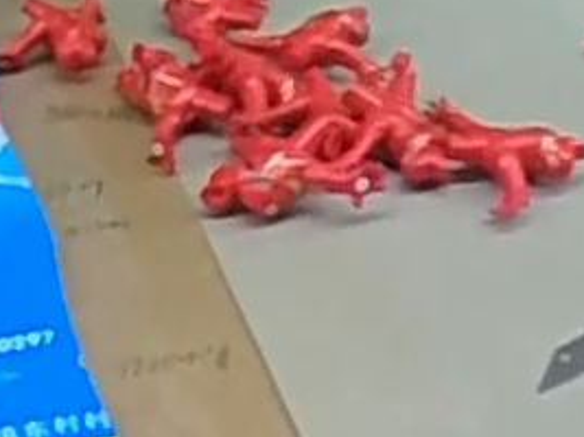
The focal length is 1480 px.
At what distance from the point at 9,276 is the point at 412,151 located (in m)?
0.118

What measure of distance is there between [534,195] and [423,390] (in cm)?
8.3

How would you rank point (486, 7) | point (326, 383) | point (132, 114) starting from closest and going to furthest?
point (326, 383) < point (132, 114) < point (486, 7)

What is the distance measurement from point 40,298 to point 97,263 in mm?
23

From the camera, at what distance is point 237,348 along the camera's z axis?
365 mm

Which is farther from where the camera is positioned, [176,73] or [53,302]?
[176,73]

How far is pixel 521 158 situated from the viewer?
0.416 metres

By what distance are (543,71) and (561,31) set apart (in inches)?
0.67

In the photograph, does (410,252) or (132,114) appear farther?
(132,114)

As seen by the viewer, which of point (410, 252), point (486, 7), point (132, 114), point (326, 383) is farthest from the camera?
point (486, 7)

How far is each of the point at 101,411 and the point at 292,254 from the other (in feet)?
0.252

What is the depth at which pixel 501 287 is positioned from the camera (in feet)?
1.284

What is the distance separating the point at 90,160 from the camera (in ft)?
1.394

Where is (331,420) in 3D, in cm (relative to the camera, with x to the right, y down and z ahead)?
(0.9, 4.7, 34.9)

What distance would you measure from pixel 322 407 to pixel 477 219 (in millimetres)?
85

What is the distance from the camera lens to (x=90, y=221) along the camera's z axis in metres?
0.401

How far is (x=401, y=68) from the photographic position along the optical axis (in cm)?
44.2

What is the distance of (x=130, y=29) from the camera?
0.487 m

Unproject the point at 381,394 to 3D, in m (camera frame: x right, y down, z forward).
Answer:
(0.021, 0.042, 0.354)

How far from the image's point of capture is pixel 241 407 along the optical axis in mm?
351

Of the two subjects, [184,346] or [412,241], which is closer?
[184,346]

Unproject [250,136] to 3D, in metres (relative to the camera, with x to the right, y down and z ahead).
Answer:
(-0.012, -0.023, 0.421)

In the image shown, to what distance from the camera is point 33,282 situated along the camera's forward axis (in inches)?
14.83
